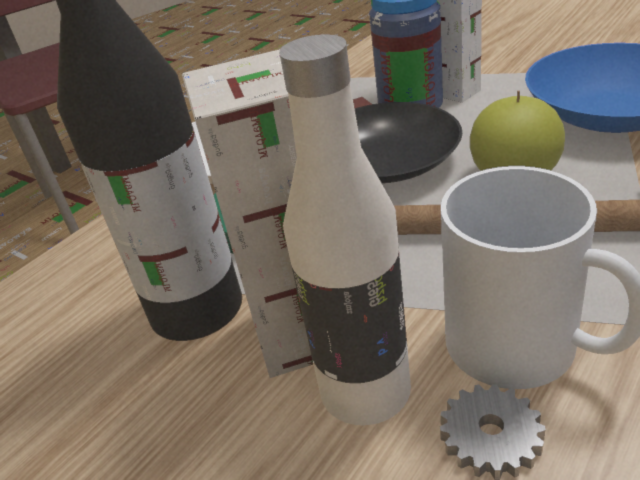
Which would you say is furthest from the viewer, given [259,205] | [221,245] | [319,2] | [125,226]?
[319,2]

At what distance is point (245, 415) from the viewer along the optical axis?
41.2 centimetres

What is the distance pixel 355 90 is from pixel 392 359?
493 mm

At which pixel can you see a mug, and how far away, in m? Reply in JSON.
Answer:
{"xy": [523, 289], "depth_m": 0.346}

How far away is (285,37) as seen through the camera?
10.079ft

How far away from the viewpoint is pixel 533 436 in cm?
35.8

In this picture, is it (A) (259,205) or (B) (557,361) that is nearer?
(A) (259,205)

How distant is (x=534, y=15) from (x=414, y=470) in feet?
2.46

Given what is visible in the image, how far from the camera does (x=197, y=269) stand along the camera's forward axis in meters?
0.44

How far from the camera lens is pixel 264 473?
376 millimetres

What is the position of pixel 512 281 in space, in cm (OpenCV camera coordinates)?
(10.5, 2.3, 34.4)

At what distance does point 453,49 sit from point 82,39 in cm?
44.6

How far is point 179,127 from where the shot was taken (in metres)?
0.39

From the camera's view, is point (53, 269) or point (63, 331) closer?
point (63, 331)

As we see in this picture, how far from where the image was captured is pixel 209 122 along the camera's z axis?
31.8 centimetres

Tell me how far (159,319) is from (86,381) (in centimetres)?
6.8

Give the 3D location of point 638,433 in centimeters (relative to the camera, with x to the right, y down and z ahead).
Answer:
(18.3, 11.1, 36.1)

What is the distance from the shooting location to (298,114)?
286 millimetres

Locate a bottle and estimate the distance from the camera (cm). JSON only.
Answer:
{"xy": [342, 242], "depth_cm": 30.8}
